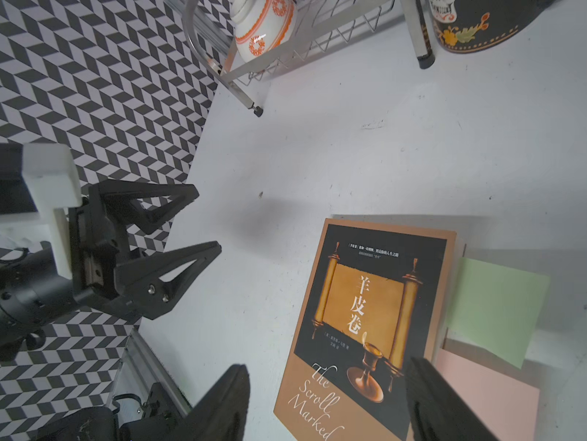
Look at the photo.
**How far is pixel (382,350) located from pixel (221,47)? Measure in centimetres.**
I'd say 76.4 cm.

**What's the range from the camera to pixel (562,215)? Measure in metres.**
Depth: 0.163 m.

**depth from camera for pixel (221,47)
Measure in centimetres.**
67.7 cm.

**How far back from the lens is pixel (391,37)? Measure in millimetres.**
Around 305 mm.

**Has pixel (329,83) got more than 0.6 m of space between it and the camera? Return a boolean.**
False

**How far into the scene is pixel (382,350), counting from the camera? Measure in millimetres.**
198 mm from the camera.

